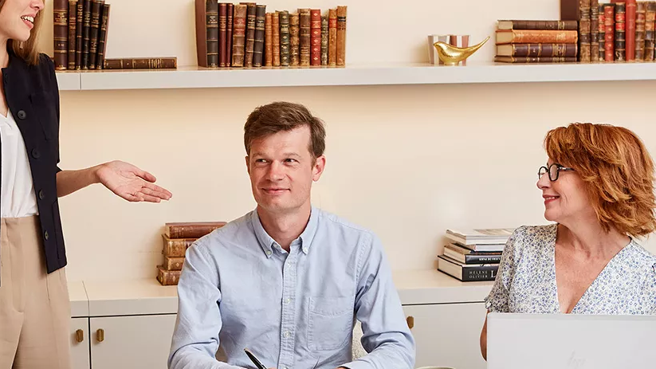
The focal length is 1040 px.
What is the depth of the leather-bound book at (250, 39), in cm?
376.8
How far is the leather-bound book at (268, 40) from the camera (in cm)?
380.1
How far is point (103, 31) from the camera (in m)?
3.711
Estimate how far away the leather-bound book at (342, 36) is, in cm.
383.8
